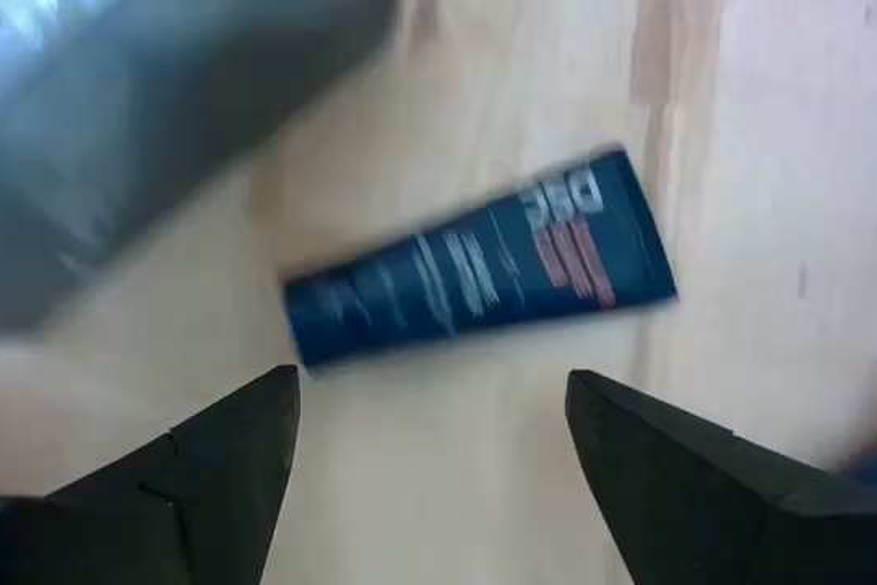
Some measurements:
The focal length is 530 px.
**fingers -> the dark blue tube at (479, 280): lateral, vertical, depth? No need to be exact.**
right by 15mm, up by 12mm, forward by 37mm

